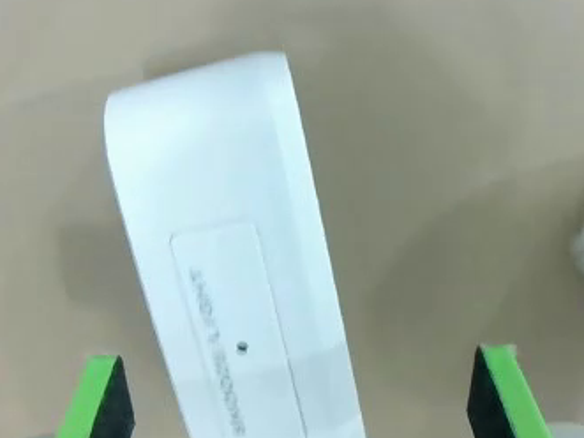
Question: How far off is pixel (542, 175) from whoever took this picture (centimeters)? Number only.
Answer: 23.2

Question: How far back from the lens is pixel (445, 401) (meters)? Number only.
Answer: 0.254

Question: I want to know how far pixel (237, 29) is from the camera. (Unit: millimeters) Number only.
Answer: 209

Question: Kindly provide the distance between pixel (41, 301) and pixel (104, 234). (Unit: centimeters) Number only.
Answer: 3.8

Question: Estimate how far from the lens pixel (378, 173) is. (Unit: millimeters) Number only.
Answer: 226

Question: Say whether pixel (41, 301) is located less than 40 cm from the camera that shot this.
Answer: Yes

